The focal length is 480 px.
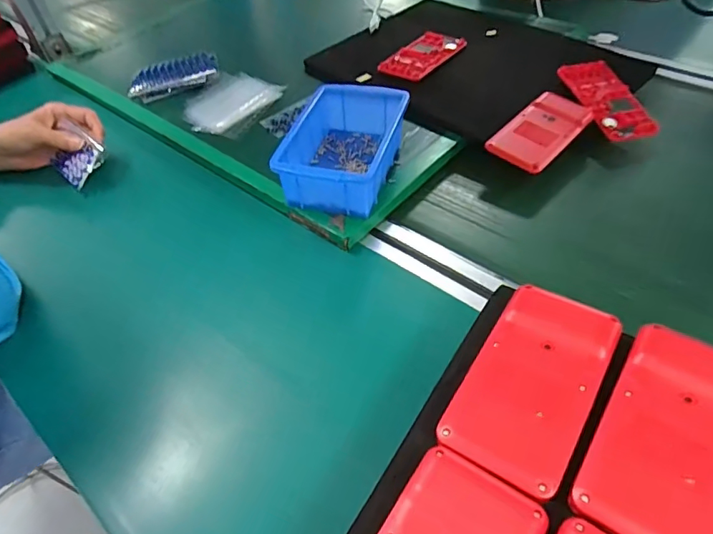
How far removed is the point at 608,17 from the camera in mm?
818

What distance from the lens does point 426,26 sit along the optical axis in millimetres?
695

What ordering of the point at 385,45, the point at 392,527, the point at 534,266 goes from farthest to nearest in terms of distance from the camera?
1. the point at 385,45
2. the point at 534,266
3. the point at 392,527

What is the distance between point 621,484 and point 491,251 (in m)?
0.254

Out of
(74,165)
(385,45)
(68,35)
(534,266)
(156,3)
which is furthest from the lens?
(156,3)

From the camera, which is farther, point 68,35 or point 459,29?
point 68,35

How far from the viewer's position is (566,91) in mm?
553

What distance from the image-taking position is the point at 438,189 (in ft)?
1.661

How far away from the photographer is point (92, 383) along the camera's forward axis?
0.653 m

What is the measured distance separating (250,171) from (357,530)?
0.391 metres

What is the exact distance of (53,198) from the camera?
1.729 ft

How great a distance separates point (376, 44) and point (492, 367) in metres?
0.545

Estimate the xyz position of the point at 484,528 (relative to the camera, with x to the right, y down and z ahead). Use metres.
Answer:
(0.058, 0.120, 0.217)

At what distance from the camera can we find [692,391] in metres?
0.255

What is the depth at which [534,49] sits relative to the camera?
0.619m

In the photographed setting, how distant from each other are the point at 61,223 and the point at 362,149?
1.181 ft

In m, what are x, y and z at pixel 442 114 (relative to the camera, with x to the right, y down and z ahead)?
(0.096, -0.171, 0.551)

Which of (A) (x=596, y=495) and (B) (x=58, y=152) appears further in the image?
(B) (x=58, y=152)

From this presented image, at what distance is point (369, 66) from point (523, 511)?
562 mm

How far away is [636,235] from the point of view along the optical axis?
1.521 feet

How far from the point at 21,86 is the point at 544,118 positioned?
720 mm

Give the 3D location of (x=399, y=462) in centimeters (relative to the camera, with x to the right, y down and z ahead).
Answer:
(2.3, 10.6, 25.7)
